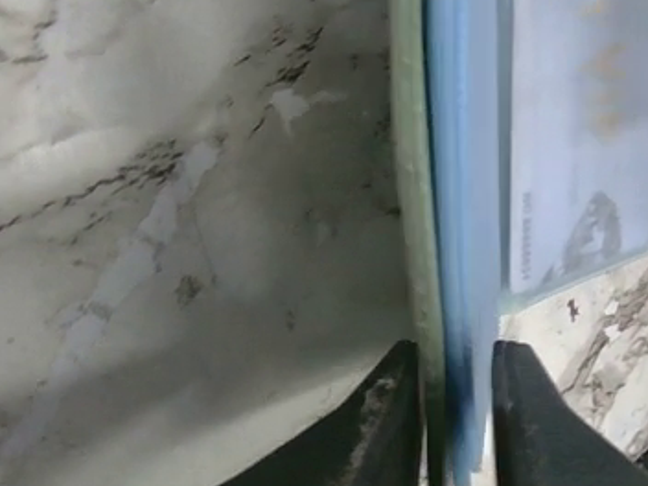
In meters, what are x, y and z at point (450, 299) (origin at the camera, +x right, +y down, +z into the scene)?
(0.020, 0.009, 0.127)

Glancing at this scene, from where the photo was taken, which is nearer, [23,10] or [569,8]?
[23,10]

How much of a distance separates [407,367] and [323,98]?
58mm

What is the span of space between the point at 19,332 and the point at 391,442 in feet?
0.206

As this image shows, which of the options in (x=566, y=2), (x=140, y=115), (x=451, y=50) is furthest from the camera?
(x=566, y=2)

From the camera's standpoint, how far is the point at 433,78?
4.56 inches

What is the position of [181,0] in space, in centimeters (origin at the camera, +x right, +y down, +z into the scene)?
(-2.2, -3.9, 13.7)

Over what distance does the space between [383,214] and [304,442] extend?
88 mm

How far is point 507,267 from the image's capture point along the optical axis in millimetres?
193

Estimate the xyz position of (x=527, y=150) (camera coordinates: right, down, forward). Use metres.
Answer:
(0.048, -0.022, 0.182)

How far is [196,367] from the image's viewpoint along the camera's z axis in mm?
158

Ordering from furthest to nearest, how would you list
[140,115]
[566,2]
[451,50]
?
[566,2] → [140,115] → [451,50]

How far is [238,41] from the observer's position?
14.5cm

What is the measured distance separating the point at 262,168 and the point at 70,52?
40mm

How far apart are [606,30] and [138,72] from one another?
4.31 inches

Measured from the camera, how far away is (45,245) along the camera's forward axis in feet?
0.439

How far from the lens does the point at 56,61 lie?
0.127 m

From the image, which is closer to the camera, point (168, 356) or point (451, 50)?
point (451, 50)

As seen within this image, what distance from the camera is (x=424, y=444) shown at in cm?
15.0

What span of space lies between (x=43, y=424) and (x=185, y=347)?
0.086 ft

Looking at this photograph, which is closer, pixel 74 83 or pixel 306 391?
pixel 74 83

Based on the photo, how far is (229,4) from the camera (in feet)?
0.466

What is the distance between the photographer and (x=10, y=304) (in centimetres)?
13.3
